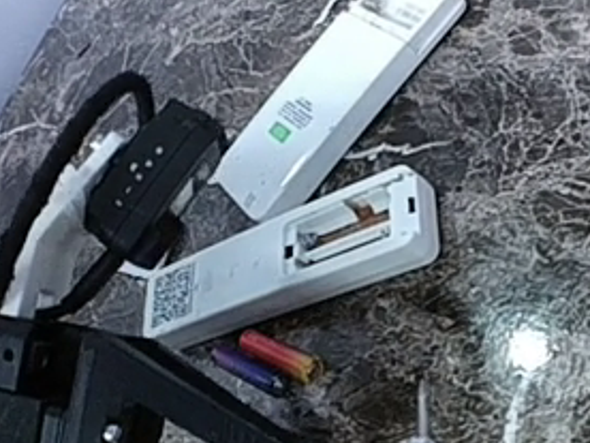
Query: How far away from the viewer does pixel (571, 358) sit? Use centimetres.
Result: About 21.7 cm from the camera.
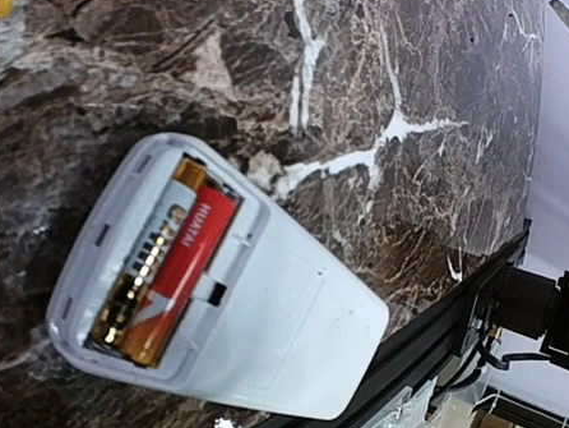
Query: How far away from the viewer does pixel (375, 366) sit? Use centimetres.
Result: About 22.9 cm from the camera.
